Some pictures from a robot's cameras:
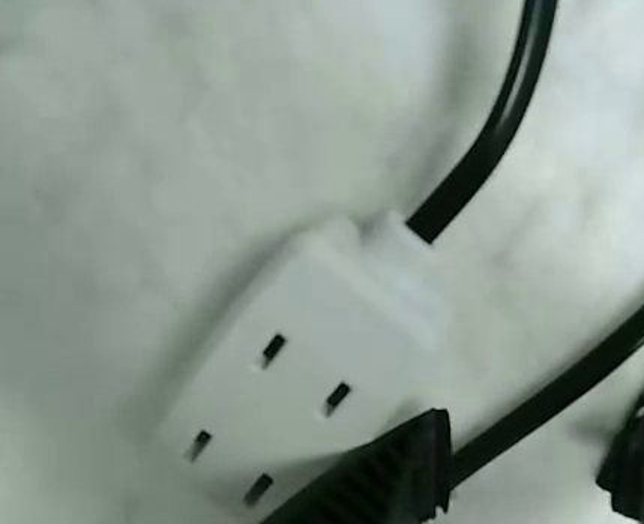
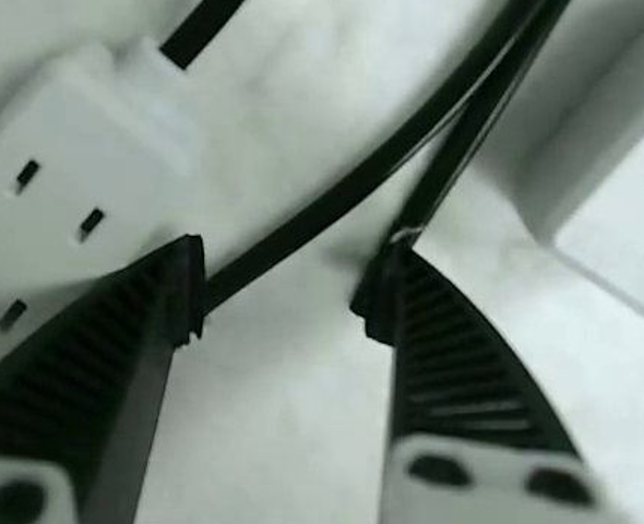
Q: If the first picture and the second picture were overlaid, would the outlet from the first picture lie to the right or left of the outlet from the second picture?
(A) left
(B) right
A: (B) right
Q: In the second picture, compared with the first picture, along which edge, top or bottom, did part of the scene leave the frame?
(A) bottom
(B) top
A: (B) top
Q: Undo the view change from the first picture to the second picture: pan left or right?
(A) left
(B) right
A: (A) left
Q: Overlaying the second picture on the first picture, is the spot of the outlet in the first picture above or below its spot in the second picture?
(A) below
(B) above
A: (A) below
